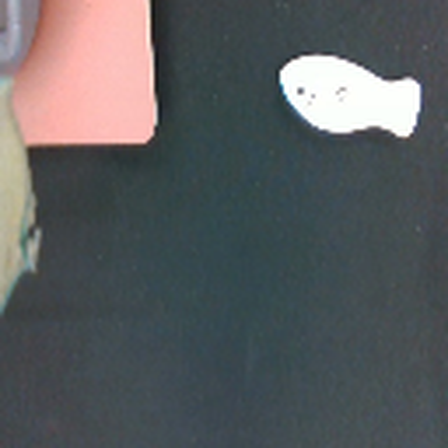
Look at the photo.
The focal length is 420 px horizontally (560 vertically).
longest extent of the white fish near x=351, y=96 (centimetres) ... 9
